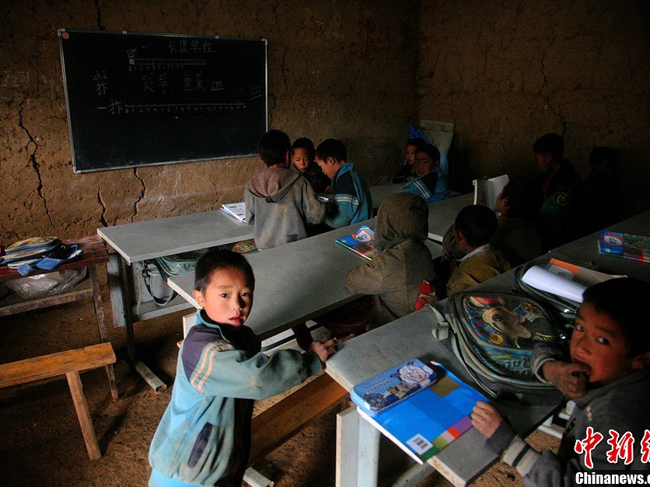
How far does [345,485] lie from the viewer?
1.50 meters

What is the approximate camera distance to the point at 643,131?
3677 mm

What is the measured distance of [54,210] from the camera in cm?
339

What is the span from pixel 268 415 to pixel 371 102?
12.9 ft

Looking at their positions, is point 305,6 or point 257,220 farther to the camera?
point 305,6

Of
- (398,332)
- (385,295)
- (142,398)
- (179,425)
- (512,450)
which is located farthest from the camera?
(142,398)

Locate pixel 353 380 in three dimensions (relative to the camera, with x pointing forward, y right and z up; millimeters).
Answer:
(1287, 79, -384)

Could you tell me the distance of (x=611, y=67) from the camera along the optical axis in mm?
3771

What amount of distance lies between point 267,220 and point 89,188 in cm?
166

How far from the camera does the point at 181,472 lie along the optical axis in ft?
4.21

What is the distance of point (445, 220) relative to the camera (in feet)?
10.2

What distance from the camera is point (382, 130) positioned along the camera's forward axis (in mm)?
5153

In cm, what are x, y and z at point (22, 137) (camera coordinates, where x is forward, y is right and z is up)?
(314, -209, 73)

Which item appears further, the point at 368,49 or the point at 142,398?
the point at 368,49

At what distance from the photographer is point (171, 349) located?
3036mm

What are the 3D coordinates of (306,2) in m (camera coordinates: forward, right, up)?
(4.21, -0.17, 2.20)

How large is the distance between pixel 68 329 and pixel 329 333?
6.36ft

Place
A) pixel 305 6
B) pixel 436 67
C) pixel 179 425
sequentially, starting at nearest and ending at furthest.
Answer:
pixel 179 425 < pixel 305 6 < pixel 436 67

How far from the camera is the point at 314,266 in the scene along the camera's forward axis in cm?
223

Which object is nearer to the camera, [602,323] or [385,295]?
[602,323]

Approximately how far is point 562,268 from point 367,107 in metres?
3.45

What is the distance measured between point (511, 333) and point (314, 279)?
0.94 metres

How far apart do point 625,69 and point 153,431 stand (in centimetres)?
423
